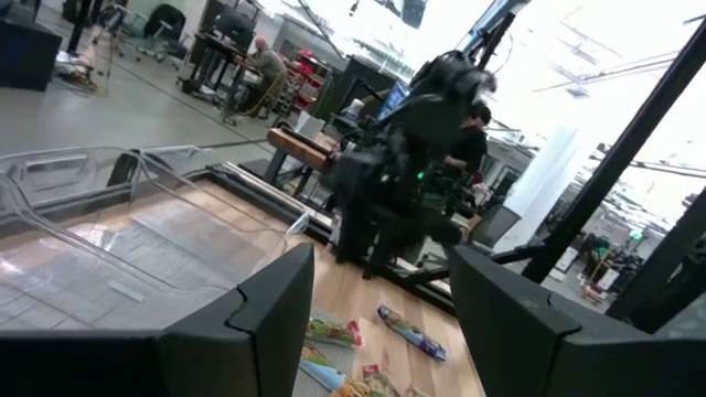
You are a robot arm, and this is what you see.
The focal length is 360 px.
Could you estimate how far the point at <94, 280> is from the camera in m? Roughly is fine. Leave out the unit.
0.4
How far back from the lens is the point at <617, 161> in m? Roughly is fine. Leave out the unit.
0.7
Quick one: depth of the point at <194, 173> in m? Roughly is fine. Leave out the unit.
0.7
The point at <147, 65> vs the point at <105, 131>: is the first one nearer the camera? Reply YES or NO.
NO
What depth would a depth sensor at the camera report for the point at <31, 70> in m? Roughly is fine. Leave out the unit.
2.5
